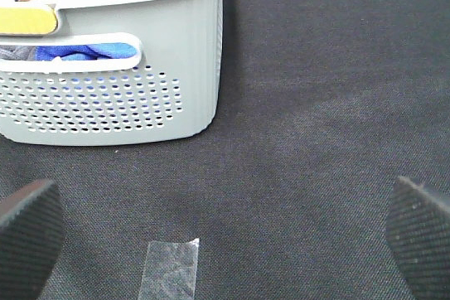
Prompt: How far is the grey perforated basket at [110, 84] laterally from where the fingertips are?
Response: 9.3cm left, approximately.

